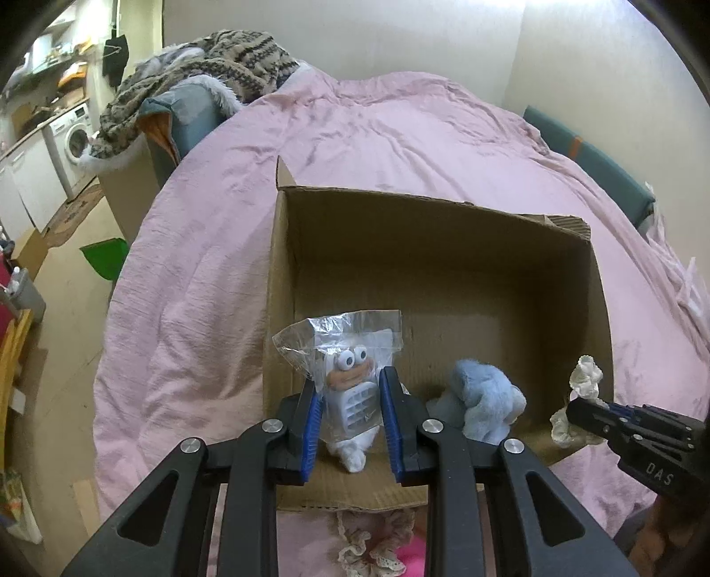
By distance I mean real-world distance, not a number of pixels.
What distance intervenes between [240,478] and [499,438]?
192mm

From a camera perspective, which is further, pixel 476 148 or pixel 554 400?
pixel 476 148

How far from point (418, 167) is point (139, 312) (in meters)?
0.591

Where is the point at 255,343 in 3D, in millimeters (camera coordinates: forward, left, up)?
(246, 91, -39)

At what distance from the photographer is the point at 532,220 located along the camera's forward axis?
0.173 metres

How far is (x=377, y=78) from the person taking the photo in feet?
3.422

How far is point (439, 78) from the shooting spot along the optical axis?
1024 mm

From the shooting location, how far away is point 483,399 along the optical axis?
165 millimetres

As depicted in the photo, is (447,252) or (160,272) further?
(160,272)

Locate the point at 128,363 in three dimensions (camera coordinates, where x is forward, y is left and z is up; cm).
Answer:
(21.3, 23.6, -6.6)

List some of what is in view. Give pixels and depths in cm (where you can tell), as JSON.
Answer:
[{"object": "patterned knit blanket", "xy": [213, 58]}, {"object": "washing machine", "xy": [73, 138]}, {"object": "pink duvet", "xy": [213, 275], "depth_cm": 28.2}, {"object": "green bin", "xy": [104, 260]}]

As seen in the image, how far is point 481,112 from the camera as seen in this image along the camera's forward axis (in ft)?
3.099

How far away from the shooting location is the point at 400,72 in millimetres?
1031

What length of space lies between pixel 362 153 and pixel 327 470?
2.016ft

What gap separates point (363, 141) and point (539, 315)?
613mm

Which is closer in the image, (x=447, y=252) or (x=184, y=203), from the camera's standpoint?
(x=447, y=252)

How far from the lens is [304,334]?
11.4 cm

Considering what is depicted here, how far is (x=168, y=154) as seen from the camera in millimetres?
333
